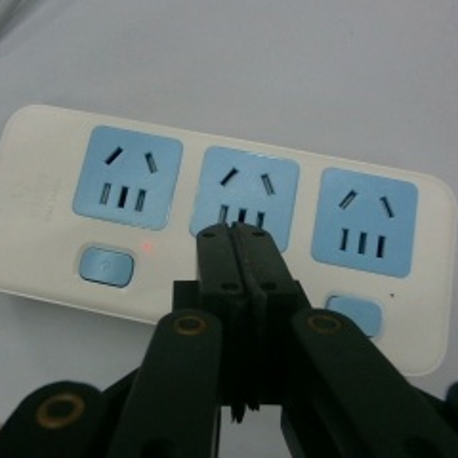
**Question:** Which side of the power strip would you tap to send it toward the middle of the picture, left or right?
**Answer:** Left.

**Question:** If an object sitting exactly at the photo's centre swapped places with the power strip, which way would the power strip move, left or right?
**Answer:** Right.

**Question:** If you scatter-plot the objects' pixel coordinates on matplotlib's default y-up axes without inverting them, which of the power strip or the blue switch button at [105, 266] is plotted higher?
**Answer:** The blue switch button.

